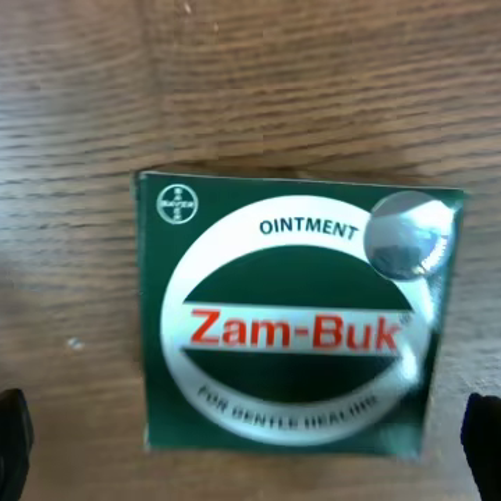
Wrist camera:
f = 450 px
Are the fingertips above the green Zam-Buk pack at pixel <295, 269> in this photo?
No.

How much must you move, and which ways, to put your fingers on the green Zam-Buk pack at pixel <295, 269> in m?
Roughly 0.007 m to the right, 0.030 m up and 0.008 m forward.

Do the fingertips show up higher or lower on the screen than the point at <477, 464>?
In the image, the fingertips appear higher than the point at <477, 464>.

